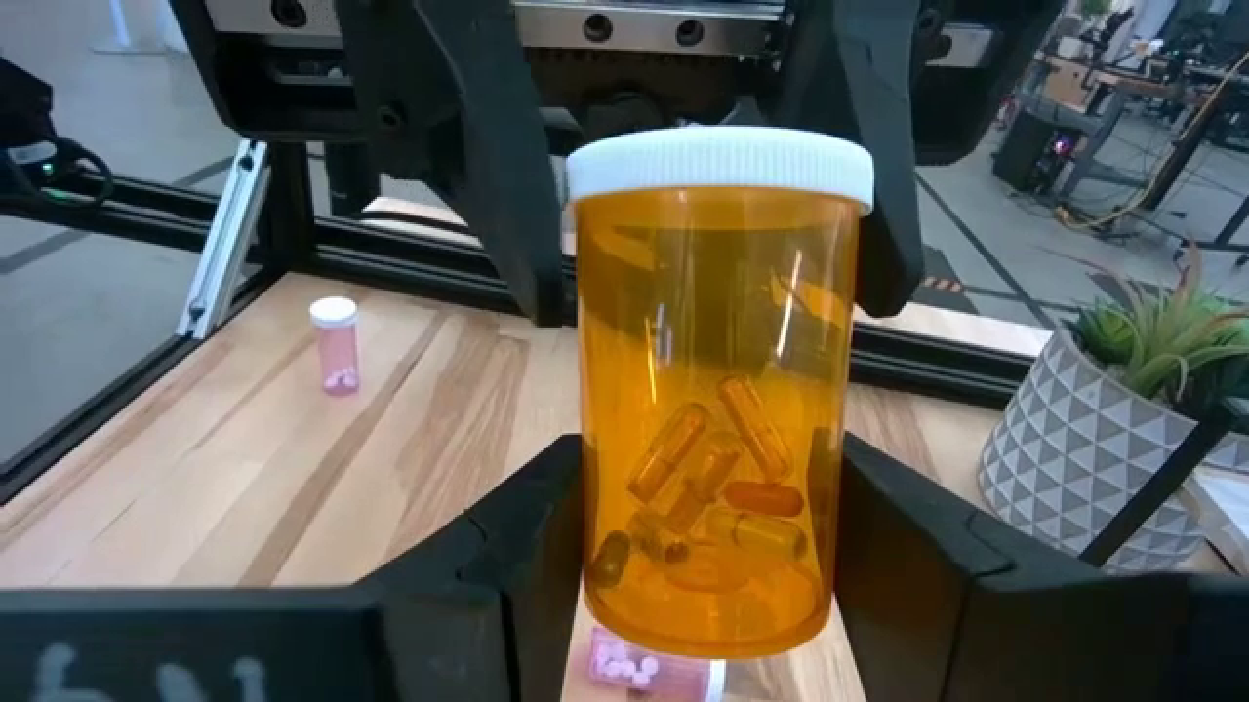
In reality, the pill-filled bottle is 0.038 m wide.
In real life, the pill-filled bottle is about 0.069 m long.
